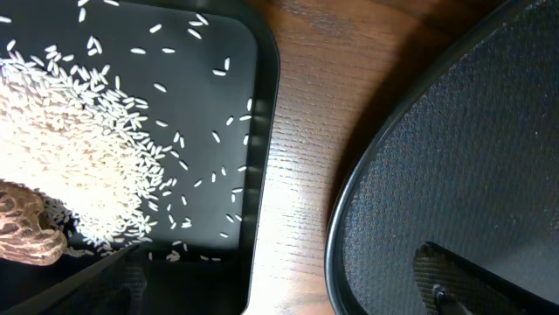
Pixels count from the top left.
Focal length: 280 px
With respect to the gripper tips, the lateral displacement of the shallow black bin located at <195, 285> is 59 mm left.
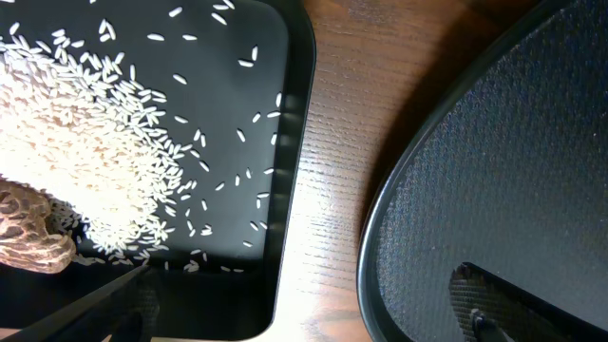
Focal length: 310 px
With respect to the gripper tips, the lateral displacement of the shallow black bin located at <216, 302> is 56 mm left.
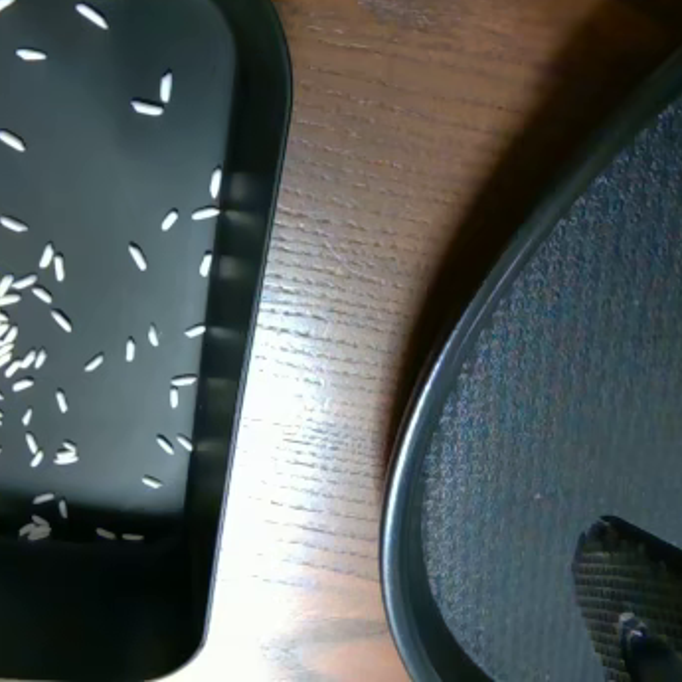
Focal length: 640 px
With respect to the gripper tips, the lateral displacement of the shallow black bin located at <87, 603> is 56 mm left.
